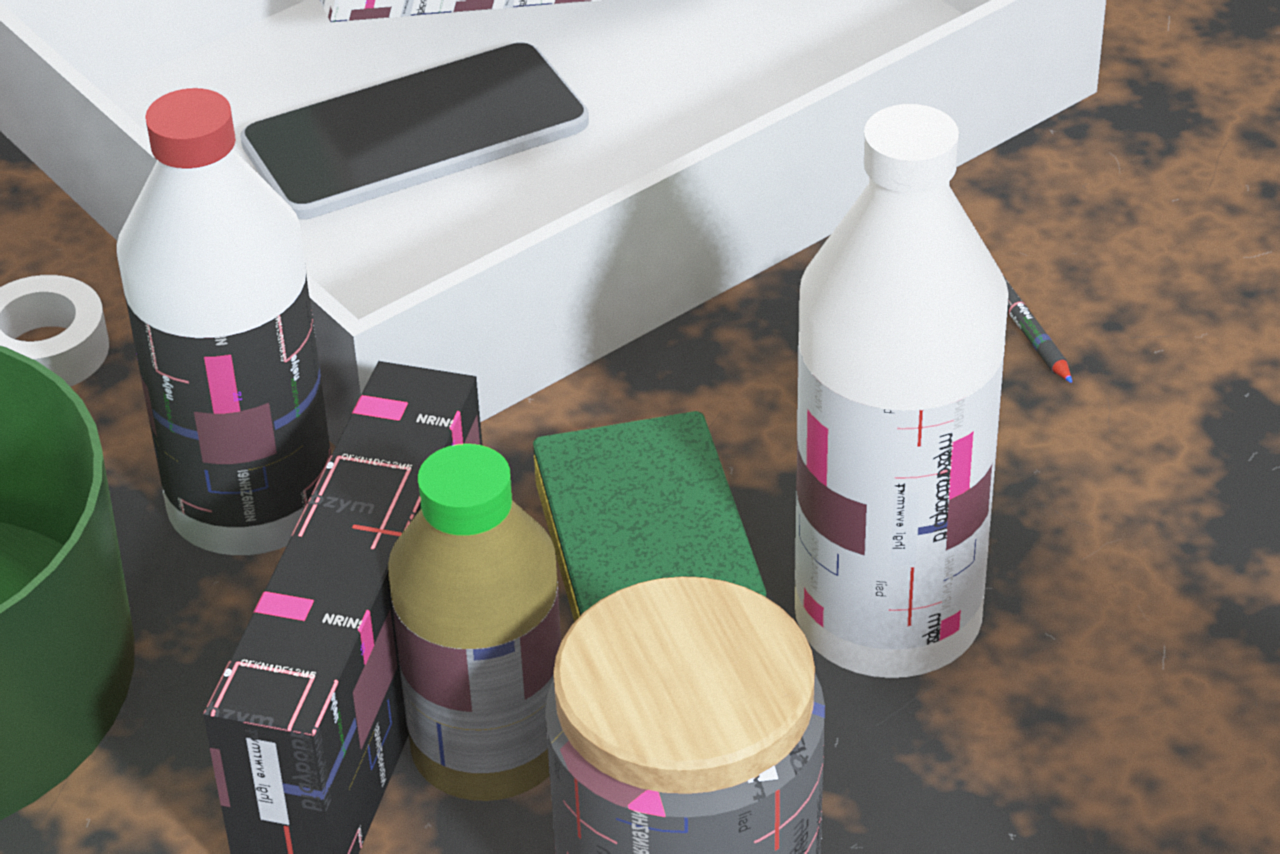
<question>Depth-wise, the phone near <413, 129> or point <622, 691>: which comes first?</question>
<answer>point <622, 691></answer>
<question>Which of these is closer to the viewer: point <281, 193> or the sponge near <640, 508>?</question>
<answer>sponge near <640, 508></answer>
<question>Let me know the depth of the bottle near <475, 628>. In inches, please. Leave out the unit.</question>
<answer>37.2</answer>
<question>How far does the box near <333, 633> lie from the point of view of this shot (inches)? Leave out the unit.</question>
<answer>37.2</answer>
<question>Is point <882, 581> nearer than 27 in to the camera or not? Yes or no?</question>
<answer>no</answer>
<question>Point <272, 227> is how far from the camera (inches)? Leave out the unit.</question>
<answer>40.1</answer>
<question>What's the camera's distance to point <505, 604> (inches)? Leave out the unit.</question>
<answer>37.1</answer>
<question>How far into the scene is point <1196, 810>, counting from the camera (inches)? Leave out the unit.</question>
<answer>39.0</answer>
